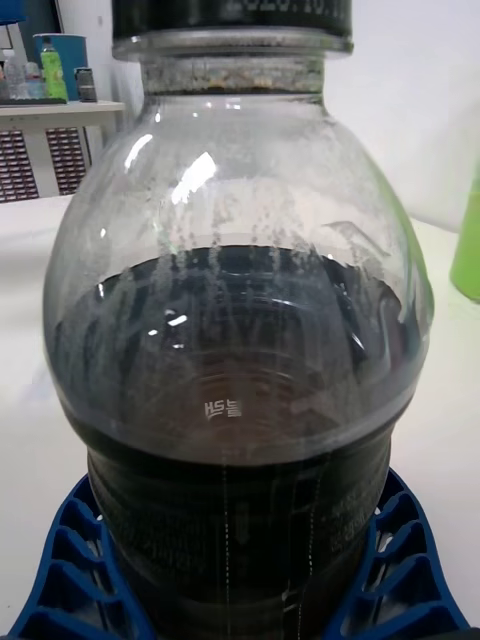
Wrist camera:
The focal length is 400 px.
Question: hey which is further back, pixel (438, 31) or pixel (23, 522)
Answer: pixel (438, 31)

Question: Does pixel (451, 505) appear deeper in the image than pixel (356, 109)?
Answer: no

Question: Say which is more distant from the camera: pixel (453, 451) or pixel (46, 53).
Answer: pixel (46, 53)

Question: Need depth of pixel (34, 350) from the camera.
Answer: ~0.294m

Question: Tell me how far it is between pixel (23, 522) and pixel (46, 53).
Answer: ~1.614m

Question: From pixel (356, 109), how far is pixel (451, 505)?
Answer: ~0.582m

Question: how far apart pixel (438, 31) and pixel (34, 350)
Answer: ~0.556m

